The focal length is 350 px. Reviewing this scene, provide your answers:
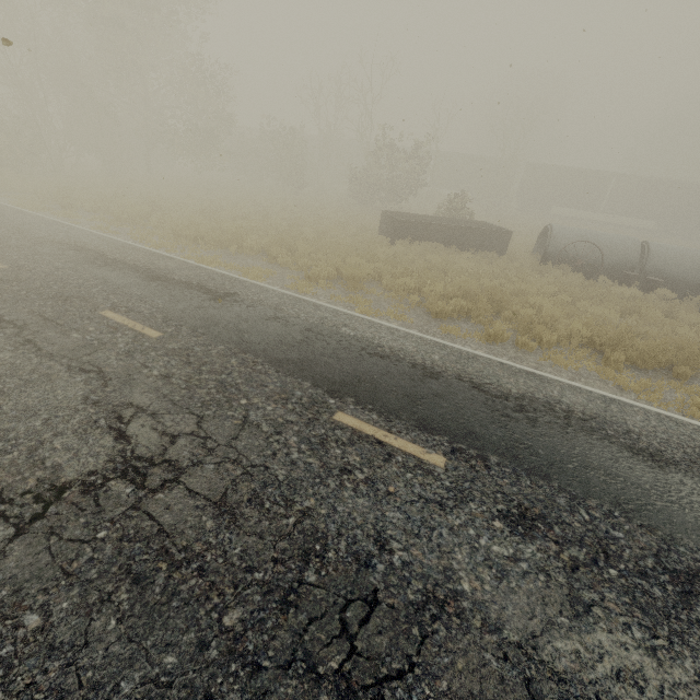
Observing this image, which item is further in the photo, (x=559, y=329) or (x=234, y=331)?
(x=559, y=329)

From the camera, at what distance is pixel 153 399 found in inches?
179

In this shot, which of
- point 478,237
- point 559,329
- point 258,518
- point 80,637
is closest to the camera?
point 80,637

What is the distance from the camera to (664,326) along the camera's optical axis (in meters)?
10.2

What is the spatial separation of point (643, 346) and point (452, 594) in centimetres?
768

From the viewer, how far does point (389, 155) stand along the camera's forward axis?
24391 mm

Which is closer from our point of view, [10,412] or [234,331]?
[10,412]

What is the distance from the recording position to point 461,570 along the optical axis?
3.08m

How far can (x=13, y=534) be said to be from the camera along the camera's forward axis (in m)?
2.95

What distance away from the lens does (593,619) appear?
2.85 metres

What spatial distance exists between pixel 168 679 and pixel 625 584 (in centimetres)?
375

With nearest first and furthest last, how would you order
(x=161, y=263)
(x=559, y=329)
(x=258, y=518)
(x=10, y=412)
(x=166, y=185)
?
1. (x=258, y=518)
2. (x=10, y=412)
3. (x=559, y=329)
4. (x=161, y=263)
5. (x=166, y=185)

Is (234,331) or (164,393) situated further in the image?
(234,331)

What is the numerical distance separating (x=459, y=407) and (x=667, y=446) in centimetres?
302

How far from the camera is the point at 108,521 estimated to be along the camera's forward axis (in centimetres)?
313

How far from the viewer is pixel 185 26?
26.6 meters

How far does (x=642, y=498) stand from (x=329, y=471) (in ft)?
12.0

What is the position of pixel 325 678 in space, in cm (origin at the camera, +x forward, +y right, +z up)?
(236, -17, -222)

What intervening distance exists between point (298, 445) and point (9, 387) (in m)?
3.79

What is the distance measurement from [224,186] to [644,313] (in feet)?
85.5

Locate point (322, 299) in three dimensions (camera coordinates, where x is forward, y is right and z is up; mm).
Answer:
(9227, -735, 1341)

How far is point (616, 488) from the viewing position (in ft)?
13.7

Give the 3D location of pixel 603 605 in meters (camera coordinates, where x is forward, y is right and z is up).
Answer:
(2.96, 2.14, -2.16)
